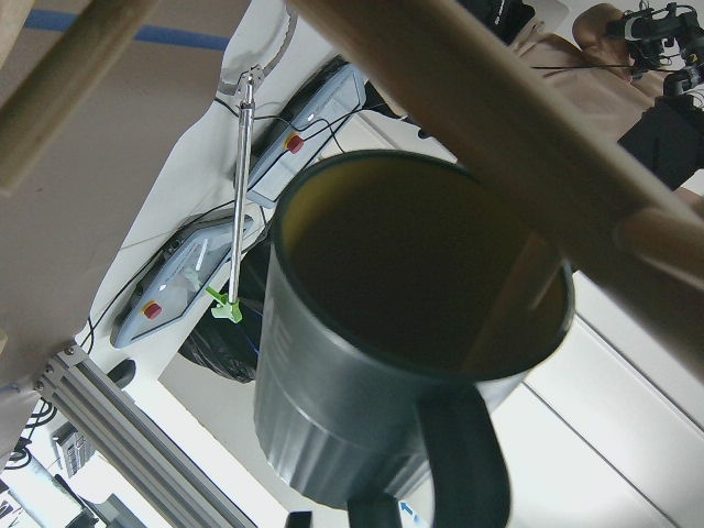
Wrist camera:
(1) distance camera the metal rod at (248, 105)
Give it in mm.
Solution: 654 mm
